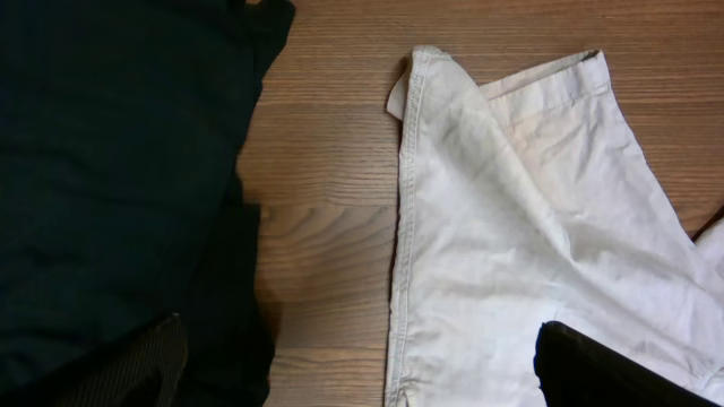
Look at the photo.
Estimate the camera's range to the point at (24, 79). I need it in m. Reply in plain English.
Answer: From the lens, the point at (24, 79) is about 0.280m away.
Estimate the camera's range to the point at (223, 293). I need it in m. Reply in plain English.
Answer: From the lens, the point at (223, 293) is about 0.295m away.
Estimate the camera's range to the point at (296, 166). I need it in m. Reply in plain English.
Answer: From the lens, the point at (296, 166) is about 0.320m away.
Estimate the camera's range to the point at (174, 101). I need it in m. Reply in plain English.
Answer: From the lens, the point at (174, 101) is about 0.288m away.
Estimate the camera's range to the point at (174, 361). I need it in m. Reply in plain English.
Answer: From the lens, the point at (174, 361) is about 0.091m away.
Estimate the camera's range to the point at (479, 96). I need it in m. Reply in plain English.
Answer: From the lens, the point at (479, 96) is about 0.325m away.
